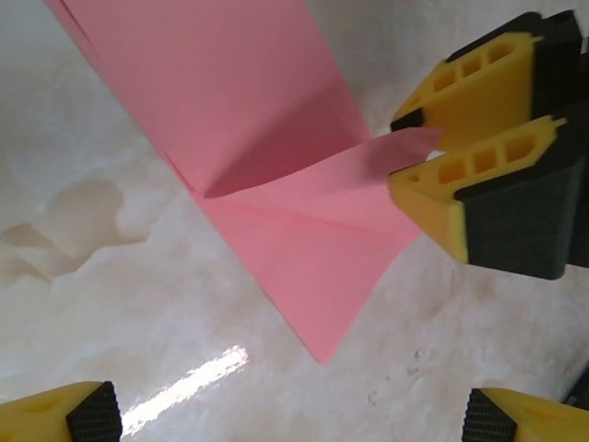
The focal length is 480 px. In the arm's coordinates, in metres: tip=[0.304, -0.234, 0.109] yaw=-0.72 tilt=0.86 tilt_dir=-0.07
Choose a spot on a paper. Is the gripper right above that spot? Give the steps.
Paper: pixel (196, 28)
Going straight down, the gripper lands at: (103, 337)
Gap right in the image ≈ 0.033 m
Gap up in the image ≈ 0.117 m
Image right, in the arm's axes = (cos(yaw), sin(yaw)) = (cos(-0.72), sin(-0.72)) = (0.752, -0.659)
Image up, in the arm's axes = (-sin(yaw), cos(yaw)) = (0.659, 0.752)
Move = gap right × image right + gap up × image up = 0.033 × (0.752, -0.659) + 0.117 × (0.659, 0.752) = (0.102, 0.066) m
Target = tip + move = (0.304, -0.234) + (0.102, 0.066) = (0.406, -0.168) m
Length of the move = √(0.102² + 0.066²) = 0.121 m
Lined up (within 0.02 m)? 0.121 ≥ 0.02, so no
